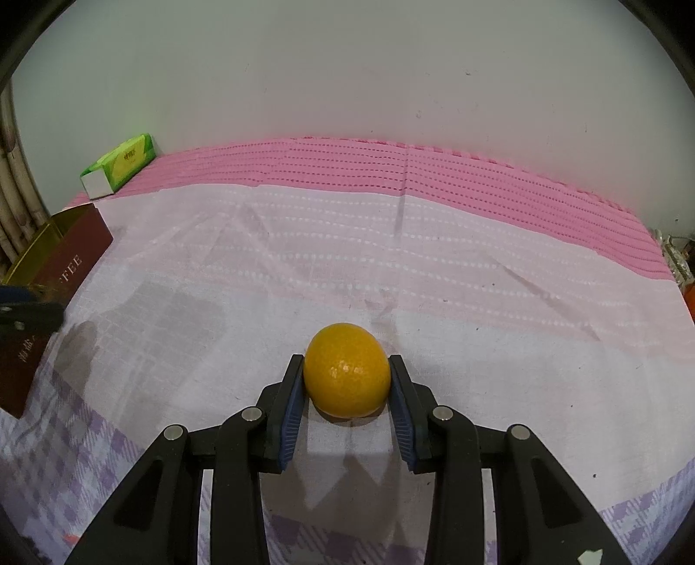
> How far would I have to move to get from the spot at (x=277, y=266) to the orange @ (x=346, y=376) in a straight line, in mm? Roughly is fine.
101
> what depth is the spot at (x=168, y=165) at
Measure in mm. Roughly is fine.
332
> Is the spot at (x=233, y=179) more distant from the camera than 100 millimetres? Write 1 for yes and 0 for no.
1
